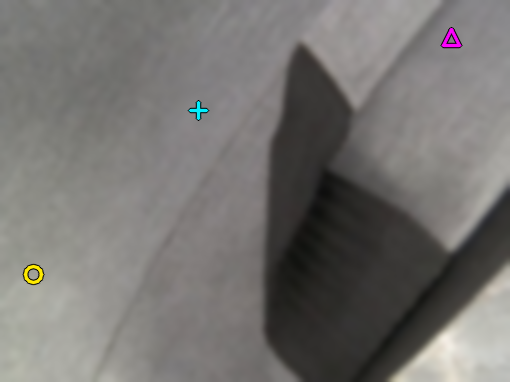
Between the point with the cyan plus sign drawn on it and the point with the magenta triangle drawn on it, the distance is seven centimetres.
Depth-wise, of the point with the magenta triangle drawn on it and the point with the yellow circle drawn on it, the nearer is the point with the magenta triangle drawn on it.
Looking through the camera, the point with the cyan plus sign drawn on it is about thirteen centimetres away.
